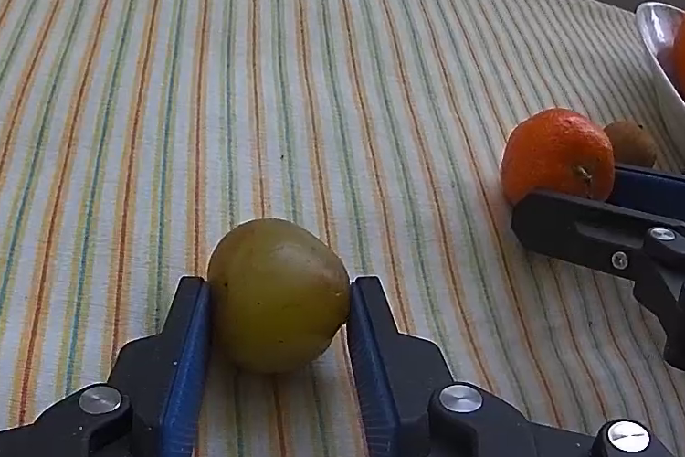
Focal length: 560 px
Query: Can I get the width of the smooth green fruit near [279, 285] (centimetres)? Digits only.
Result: 2.8
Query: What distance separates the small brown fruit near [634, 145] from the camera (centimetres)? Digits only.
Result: 18.3
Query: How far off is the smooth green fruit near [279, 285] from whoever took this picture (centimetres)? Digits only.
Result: 10.9
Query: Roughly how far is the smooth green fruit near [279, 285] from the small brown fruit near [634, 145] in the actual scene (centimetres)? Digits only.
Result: 15.6
